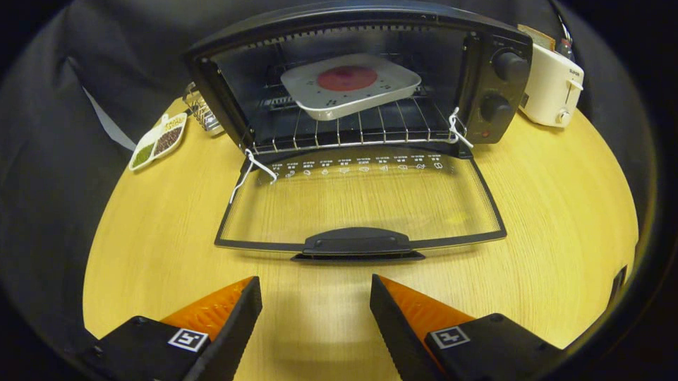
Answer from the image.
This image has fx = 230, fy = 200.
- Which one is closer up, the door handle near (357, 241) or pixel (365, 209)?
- The door handle near (357, 241)
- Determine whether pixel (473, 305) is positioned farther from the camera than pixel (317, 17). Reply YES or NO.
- YES
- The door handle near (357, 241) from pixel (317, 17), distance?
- 21.1 cm
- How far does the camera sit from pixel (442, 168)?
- 24.7 cm
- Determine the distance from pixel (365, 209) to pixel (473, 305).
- 15.6 cm
